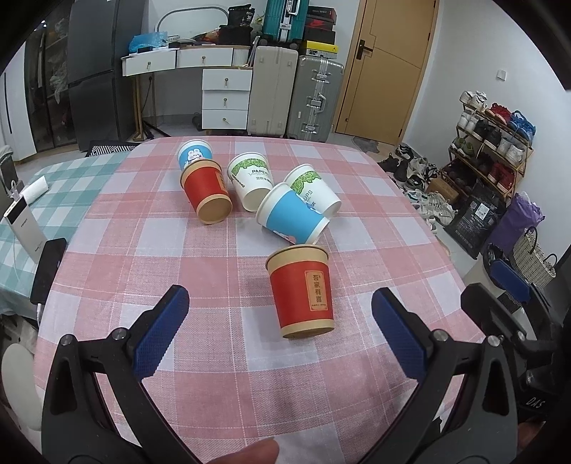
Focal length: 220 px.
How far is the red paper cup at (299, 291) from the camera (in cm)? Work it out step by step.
Real span ~ 5.7 cm
Edge pixels: (274, 297), (330, 284)
Span in pixels = sqrt((330 - 274)**2 + (297 - 284)**2) = 57 px
Depth = focal length * real span / span in pixels = 220 * 5.7 / 57 = 22.0 cm
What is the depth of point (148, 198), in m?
0.34
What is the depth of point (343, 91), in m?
1.88
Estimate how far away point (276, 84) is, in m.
1.33
